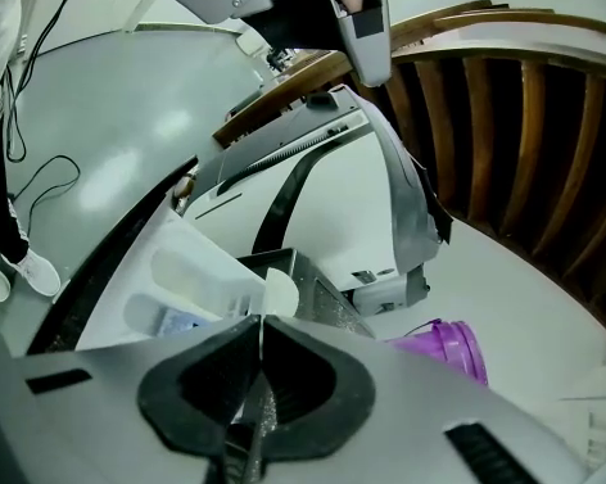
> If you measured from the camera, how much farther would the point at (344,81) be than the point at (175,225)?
1.129 meters
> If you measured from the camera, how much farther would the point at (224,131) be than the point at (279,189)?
0.891 meters
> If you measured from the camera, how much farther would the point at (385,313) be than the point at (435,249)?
0.880 meters
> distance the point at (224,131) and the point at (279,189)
1.336 meters
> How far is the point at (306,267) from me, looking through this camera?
0.246 meters
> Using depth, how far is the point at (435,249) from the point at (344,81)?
1.499 meters
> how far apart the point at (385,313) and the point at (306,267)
1.399 meters
